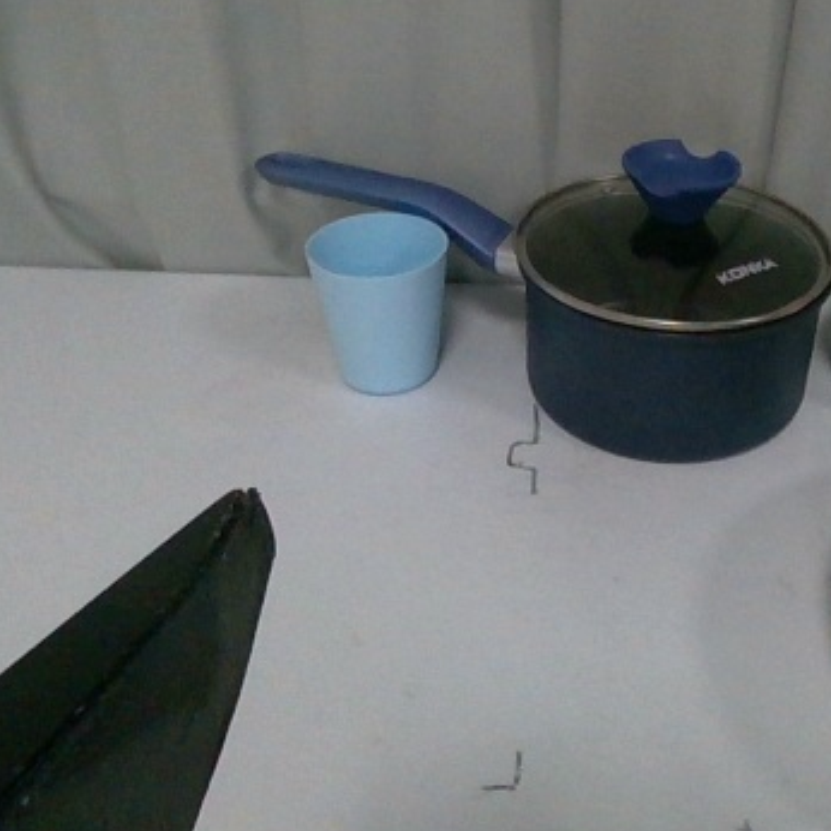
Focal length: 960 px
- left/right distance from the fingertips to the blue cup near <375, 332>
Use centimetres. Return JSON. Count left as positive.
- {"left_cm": 10.4}
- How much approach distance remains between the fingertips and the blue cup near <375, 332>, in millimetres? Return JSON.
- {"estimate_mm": 363}
